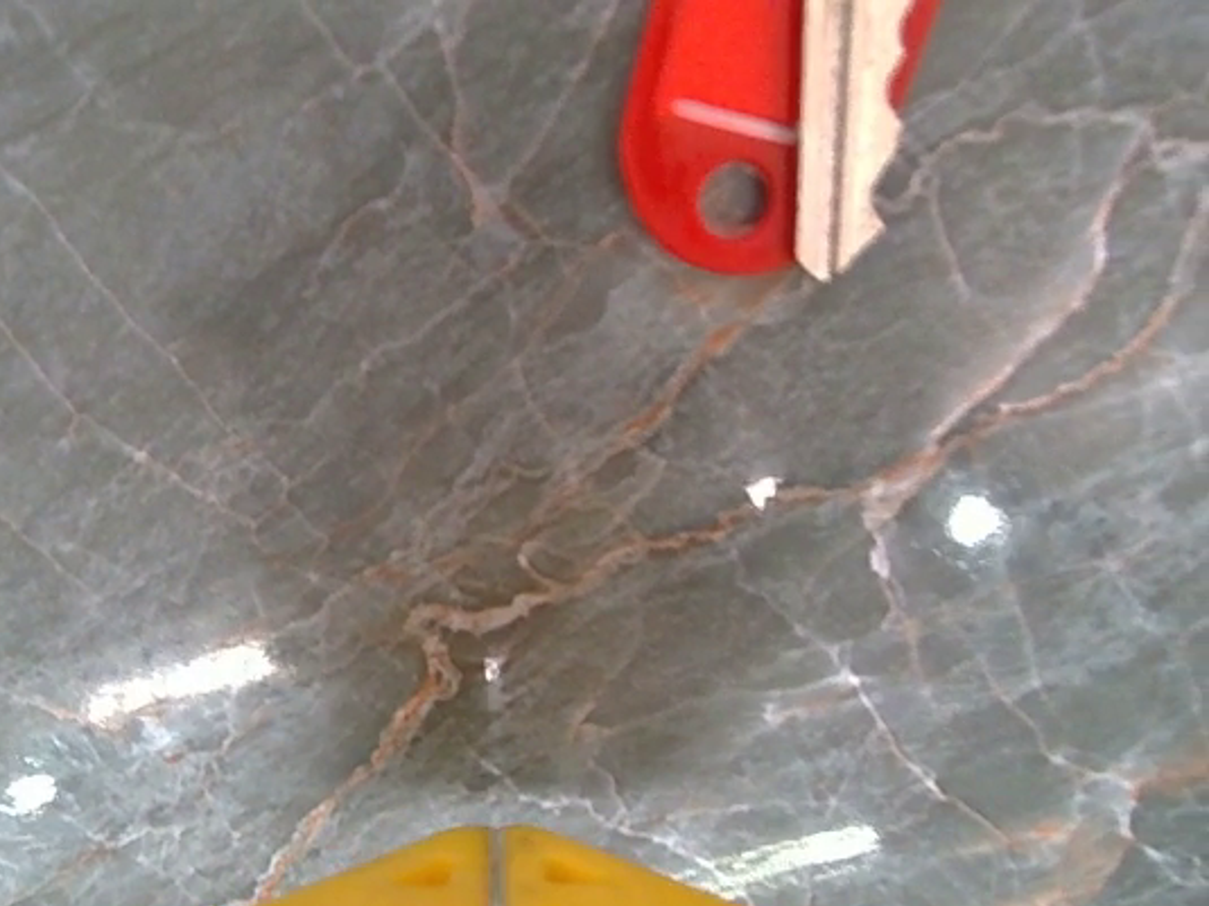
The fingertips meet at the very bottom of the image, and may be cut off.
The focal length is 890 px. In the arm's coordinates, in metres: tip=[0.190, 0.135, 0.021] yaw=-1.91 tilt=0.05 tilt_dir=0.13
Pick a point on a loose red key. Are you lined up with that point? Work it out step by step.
Loose red key: at (760, 136)
Spot straight below the gripper: (502, 801)
Error right in the image ≈ 0.022 m
Error up in the image ≈ 0.070 m
Image right, in the arm's axes = (cos(yaw), sin(yaw)) = (cos(-1.91), sin(-1.91)) = (-0.333, -0.943)
Image up, in the arm's axes = (-sin(yaw), cos(yaw)) = (0.943, -0.333)
Move = error right × image right + error up × image up = 0.022 × (-0.333, -0.943) + 0.070 × (0.943, -0.333) = (0.059, -0.044) m
New position = tip + move = (0.190, 0.135) + (0.059, -0.044) = (0.249, 0.091) m
Distance to move = √(0.059² + (-0.044)²) = 0.074 m
Lined up (within 0.02 m)? 0.074 ≥ 0.02, so no
